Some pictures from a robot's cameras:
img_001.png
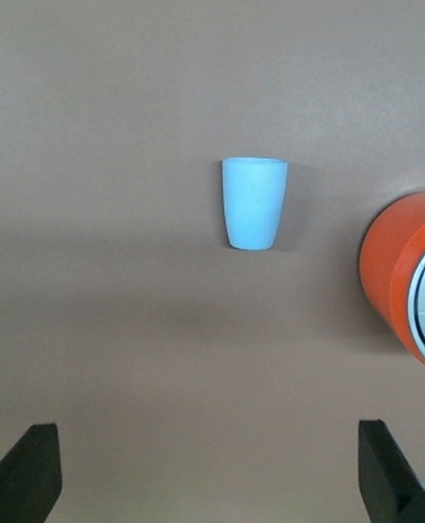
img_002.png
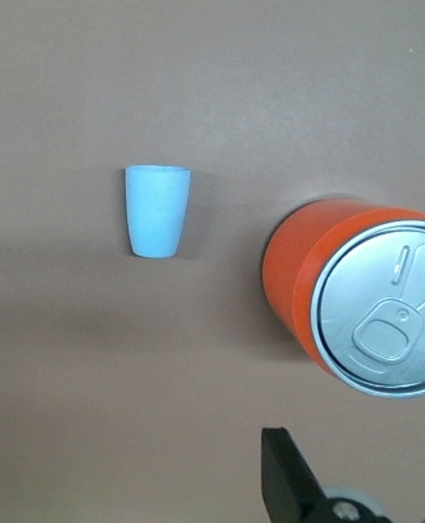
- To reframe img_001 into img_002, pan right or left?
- Right
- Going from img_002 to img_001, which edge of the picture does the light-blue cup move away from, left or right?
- Left
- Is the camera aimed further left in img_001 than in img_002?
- Yes
